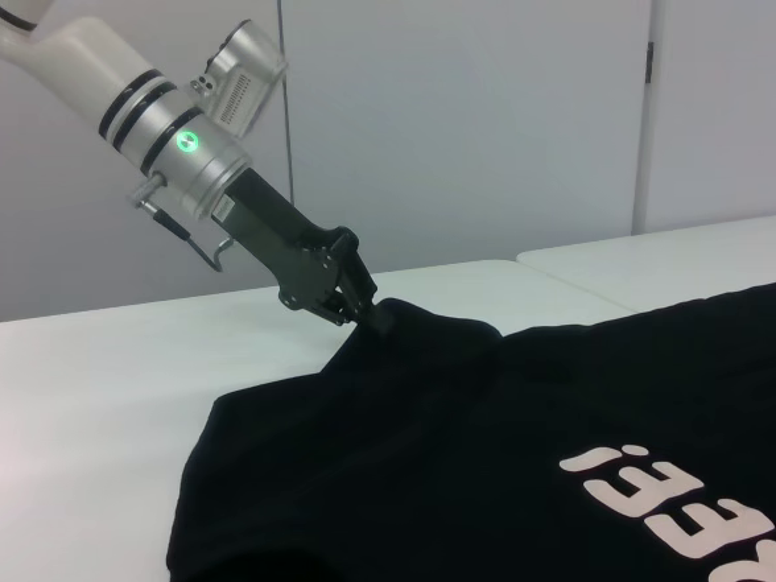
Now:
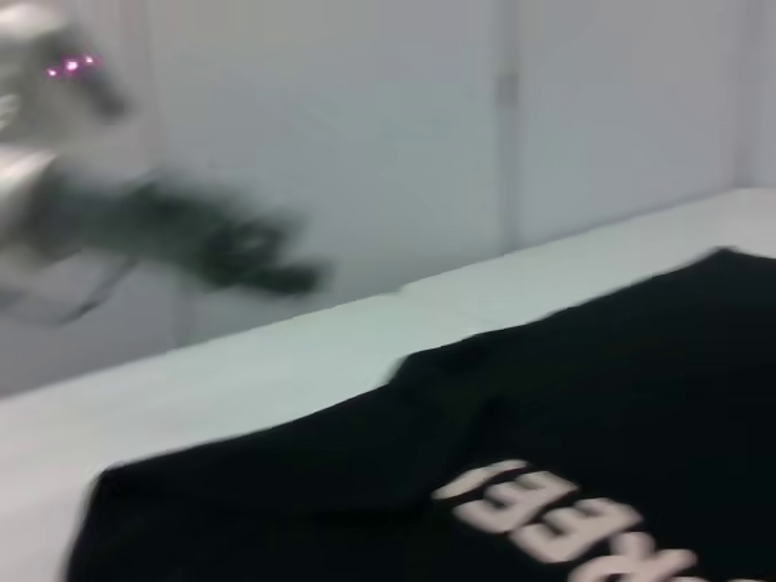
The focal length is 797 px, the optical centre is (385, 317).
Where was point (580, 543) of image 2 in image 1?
[714, 542]
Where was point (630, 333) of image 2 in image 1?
[768, 335]
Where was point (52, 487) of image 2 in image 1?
[169, 396]
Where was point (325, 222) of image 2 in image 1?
[451, 177]
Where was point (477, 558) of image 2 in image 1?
[600, 538]
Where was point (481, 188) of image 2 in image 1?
[616, 163]
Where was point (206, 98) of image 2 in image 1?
[355, 34]
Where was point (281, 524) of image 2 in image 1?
[395, 469]
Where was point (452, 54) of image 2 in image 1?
[611, 19]
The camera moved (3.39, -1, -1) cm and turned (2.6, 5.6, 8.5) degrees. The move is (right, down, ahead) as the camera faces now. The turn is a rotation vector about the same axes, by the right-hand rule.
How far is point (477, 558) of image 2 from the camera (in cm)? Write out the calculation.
Match in image 1: (600, 538)
Lens distortion: small
Corrected for the turn = (600, 538) rotated by (-2.6, -5.6, -8.5) degrees = (553, 543)
Shift in x = 553 - 477 = 76 px
Pixels from centre = 553 - 385 = 168 px
Depth = (focal length * move right - pixels from centre * move ahead) / shift = (797 * 3.39 - 168 * (-1)) / 76 = (2701.83 - (-168)) / 76 = 2869.83 / 76 = 37.8 cm
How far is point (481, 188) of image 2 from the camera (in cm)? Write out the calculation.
Match in image 1: (616, 163)
Lens distortion: small
Corrected for the turn = (616, 163) rotated by (-2.6, -5.6, -8.5) degrees = (511, 177)
Shift in x = 511 - 481 = 30 px
Pixels from centre = 511 - 385 = 126 px
Depth = (focal length * move right - pixels from centre * move ahead) / shift = (797 * 3.39 - 126 * (-1)) / 30 = (2701.83 - (-126)) / 30 = 2827.83 / 30 = 94.3 cm
